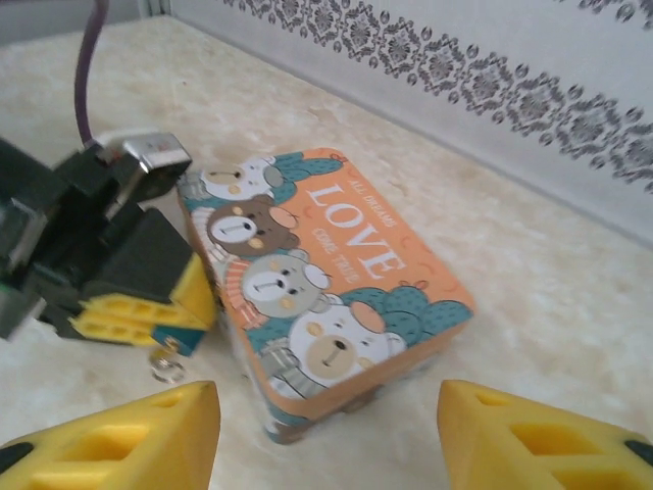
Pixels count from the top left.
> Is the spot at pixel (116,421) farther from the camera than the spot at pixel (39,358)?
no
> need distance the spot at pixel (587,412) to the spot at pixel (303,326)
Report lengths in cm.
Somewhere around 21.8 cm.
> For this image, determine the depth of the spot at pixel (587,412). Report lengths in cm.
Looks like 27.5 cm.
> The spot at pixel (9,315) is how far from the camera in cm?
Looks like 18.5 cm.
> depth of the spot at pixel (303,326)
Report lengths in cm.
Depth: 20.2 cm.
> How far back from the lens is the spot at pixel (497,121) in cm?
48.2 cm or so.
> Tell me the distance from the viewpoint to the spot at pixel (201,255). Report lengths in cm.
Estimated at 24.3 cm.
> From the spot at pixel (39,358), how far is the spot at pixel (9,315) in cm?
7.3 cm or so.
